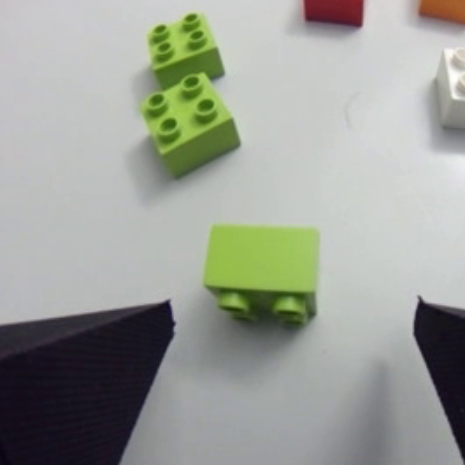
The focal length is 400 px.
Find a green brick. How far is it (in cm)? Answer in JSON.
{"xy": [260, 271], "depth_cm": 10.7}
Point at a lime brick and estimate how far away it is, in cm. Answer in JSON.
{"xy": [190, 121], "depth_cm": 14.9}
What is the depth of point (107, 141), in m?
0.173
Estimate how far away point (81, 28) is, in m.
0.221
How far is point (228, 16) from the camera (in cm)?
20.7
